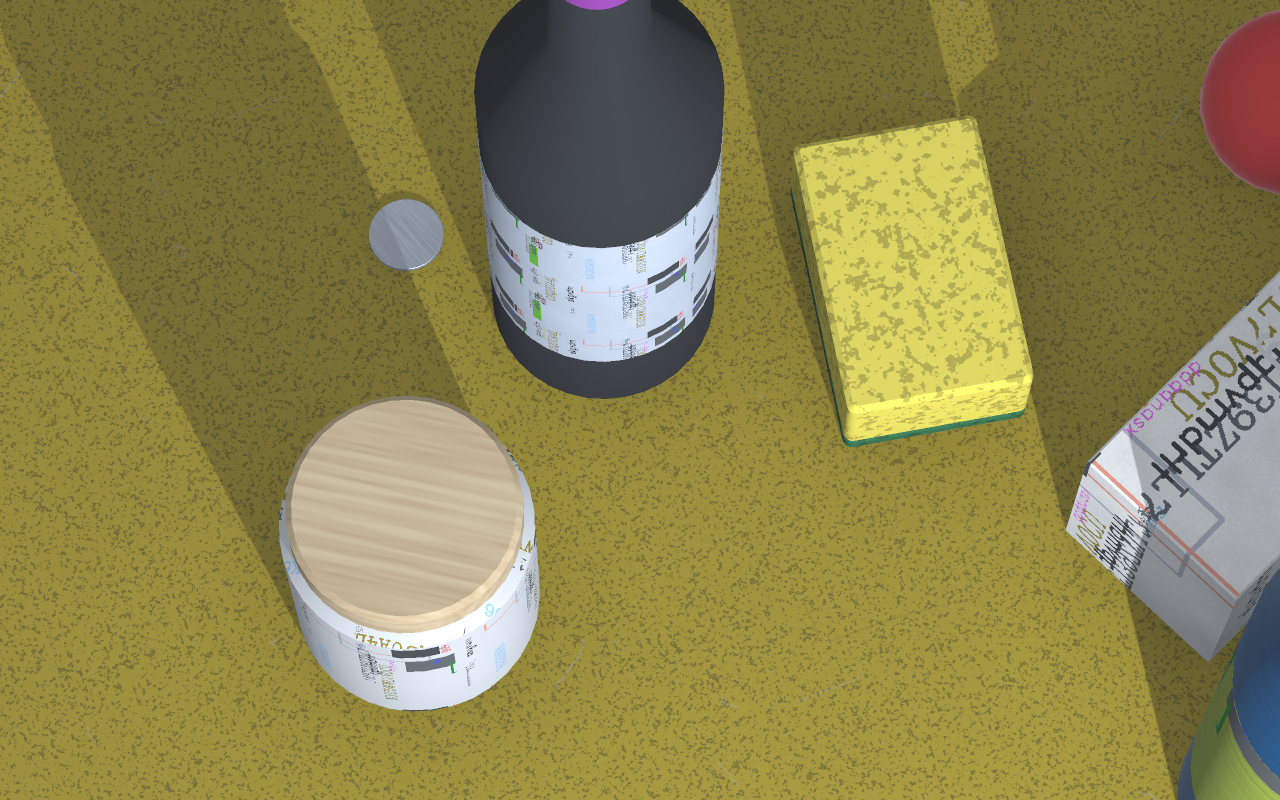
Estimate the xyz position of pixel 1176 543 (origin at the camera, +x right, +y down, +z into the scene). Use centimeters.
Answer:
(17.1, 4.6, 148.5)

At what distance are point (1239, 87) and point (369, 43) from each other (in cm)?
30.1

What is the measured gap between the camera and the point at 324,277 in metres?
1.596

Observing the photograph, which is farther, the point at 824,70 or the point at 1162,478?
the point at 824,70

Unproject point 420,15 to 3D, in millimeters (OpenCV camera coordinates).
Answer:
(-76, -134, 1626)

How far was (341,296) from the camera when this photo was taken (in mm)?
1593

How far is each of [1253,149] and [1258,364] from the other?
0.311 feet

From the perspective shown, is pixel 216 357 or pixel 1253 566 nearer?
pixel 1253 566

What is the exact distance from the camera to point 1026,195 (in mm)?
1605

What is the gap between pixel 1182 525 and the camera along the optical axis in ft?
4.878

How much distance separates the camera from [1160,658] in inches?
61.19

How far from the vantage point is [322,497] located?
57.53 inches

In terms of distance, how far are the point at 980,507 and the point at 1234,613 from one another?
4.21 inches

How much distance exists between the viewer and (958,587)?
1.562m

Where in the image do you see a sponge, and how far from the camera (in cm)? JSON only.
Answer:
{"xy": [910, 281], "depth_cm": 155.3}

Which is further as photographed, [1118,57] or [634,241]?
[1118,57]

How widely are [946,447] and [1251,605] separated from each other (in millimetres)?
120

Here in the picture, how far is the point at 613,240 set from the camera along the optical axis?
143.4cm
